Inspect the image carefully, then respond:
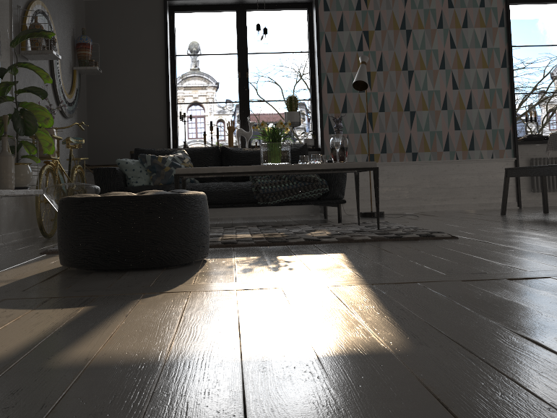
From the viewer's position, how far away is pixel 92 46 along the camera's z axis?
287 inches

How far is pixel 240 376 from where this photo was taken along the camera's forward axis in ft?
4.02

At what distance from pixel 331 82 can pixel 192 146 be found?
31149mm

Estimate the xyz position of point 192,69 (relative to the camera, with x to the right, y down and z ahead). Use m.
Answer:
(-5.19, -8.39, 37.89)

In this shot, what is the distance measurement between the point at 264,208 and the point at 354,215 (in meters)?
1.16

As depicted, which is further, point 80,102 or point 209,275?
point 80,102

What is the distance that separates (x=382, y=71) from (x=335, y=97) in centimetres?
65

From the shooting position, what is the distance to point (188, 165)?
20.1 ft

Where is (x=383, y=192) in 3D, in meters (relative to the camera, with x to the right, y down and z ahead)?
(1.23, -0.21, 7.59)

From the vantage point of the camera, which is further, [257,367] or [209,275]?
[209,275]

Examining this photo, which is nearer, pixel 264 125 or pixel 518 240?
pixel 518 240

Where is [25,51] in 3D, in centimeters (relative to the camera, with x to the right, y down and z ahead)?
(-202, -125, 495)

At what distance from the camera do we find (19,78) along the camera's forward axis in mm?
4967

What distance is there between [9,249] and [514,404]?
378cm

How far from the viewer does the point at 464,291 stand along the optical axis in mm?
2076

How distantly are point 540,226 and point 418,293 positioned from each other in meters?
3.00

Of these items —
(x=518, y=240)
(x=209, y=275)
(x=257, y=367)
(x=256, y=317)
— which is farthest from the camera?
(x=518, y=240)

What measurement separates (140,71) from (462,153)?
12.9ft

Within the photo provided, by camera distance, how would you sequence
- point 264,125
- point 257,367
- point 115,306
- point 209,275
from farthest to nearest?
point 264,125 → point 209,275 → point 115,306 → point 257,367

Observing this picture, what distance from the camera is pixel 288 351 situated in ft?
4.60

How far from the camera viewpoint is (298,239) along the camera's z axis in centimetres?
399

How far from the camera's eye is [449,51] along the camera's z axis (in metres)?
7.61

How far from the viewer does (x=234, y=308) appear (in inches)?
74.9
